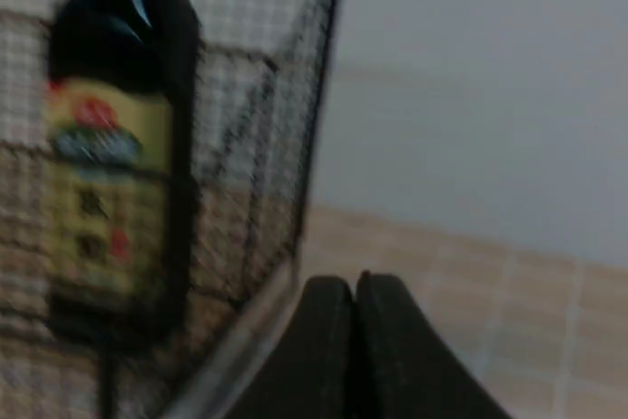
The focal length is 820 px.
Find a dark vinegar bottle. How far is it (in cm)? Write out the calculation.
Position in the image: (124, 29)
Endpoints: (47, 137), (191, 140)
Span in pixels = sqrt((191 - 47)**2 + (140 - 137)**2) = 144 px
Real span ~ 6.6 cm
Depth = focal length * real span / span in pixels = 820 * 6.6 / 144 = 37.6 cm
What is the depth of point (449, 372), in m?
0.087
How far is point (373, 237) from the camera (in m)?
0.645
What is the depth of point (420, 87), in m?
0.617
